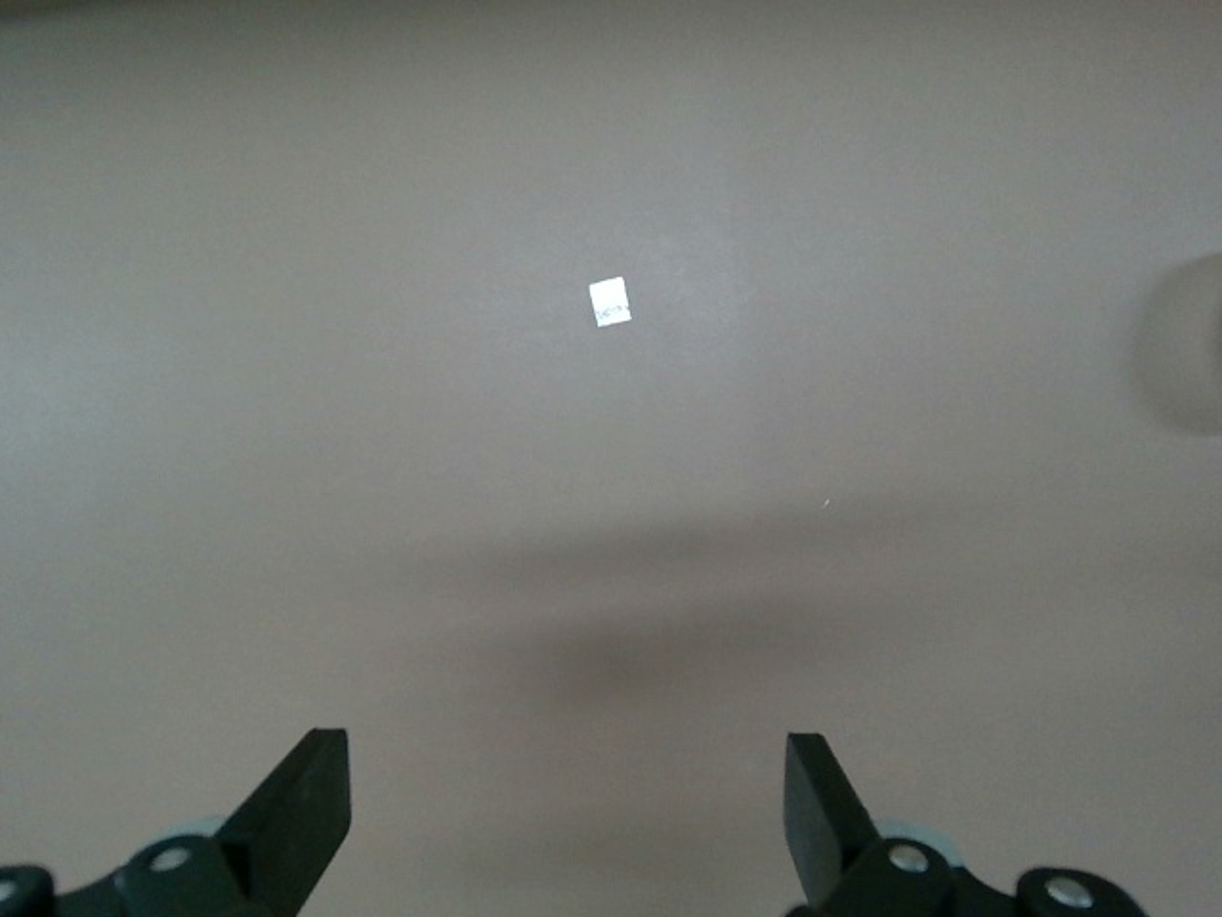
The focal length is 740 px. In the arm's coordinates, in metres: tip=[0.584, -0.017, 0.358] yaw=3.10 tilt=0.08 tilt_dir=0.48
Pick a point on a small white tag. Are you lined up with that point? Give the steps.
Small white tag: pixel (608, 295)
Spot straight below the gripper: (639, 488)
Error right in the picture ≈ -0.021 m
Error up in the picture ≈ 0.135 m
Picture right, in the arm's axes = (cos(yaw), sin(yaw)) = (cos(3.10), sin(3.10)) = (-0.999, 0.042)
Picture up, in the arm's axes = (-sin(yaw), cos(yaw)) = (-0.042, -0.999)
Move = error right * picture right + error up * picture up = -0.021 * (-0.999, 0.042) + 0.135 * (-0.042, -0.999) = (0.015, -0.136) m
Goal = tip + move = (0.584, -0.017) + (0.015, -0.136) = (0.599, -0.153) m
Distance to move = sqrt(0.015^2 + (-0.136)^2) = 0.137 m
Lined up (within 0.02 m)? 0.137 >= 0.02, so no
